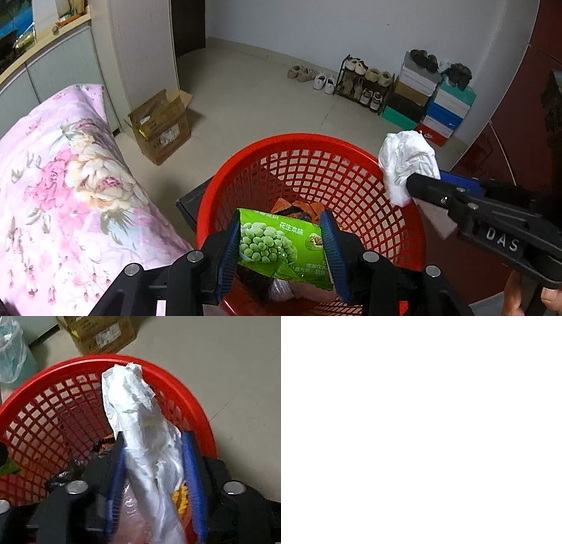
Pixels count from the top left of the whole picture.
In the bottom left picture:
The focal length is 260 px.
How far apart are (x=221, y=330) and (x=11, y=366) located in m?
0.997

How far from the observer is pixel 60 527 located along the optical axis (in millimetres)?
66

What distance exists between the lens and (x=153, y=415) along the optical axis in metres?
0.111

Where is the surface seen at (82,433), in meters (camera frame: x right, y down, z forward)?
(-0.068, 0.006, 0.295)

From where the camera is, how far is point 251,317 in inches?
42.49

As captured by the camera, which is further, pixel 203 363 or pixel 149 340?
pixel 149 340

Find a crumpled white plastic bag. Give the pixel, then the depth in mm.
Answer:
[150, 437], 109 mm

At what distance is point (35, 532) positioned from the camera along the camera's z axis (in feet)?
0.240

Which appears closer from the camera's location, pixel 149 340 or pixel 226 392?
pixel 226 392

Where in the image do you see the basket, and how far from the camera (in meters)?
[21,411], 0.240 meters

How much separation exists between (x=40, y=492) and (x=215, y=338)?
1039 millimetres

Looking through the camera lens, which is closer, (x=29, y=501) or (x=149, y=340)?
(x=29, y=501)

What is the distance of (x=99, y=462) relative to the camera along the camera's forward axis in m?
0.098

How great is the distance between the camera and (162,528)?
0.103m

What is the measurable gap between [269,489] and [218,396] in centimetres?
39.9

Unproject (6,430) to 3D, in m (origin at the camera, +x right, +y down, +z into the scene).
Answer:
(-0.129, 0.006, 0.225)

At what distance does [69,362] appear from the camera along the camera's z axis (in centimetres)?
23.1

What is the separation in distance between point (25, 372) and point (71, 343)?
30.2 centimetres

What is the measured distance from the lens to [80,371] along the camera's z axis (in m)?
0.235
